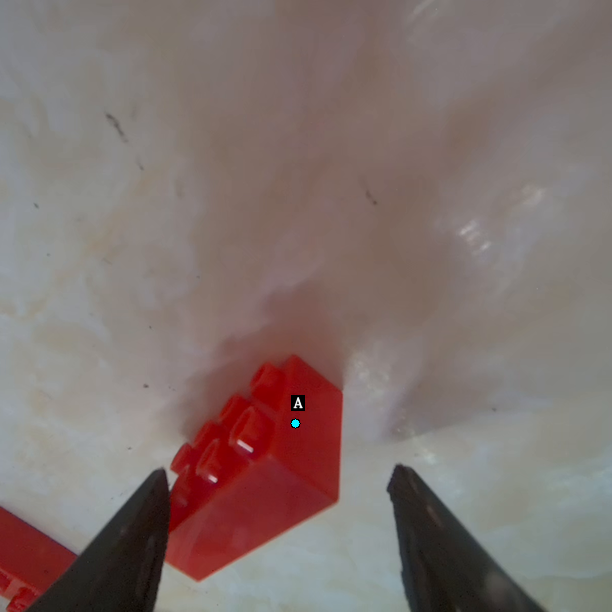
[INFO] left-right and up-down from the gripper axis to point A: right by 0.5 centimetres; up by 2.6 centimetres
